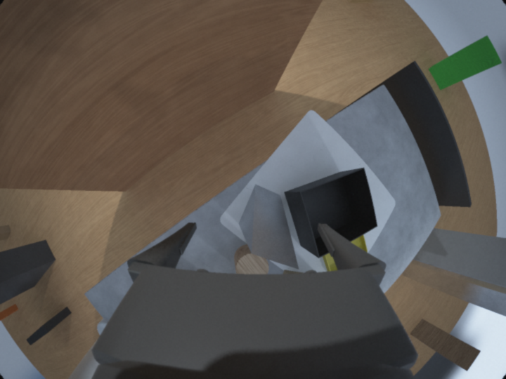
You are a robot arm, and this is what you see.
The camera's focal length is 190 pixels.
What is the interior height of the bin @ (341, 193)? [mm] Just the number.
89

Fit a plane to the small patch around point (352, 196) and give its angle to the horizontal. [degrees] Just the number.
90

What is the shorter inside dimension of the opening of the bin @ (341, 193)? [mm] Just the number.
122

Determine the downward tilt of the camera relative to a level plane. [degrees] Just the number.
82

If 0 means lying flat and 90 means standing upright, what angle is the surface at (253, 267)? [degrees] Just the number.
0

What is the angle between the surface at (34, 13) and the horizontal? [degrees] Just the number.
90

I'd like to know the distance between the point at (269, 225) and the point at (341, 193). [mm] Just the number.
247

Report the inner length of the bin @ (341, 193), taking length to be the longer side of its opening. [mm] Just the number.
145

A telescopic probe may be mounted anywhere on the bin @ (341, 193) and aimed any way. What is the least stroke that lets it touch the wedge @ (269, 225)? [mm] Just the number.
10

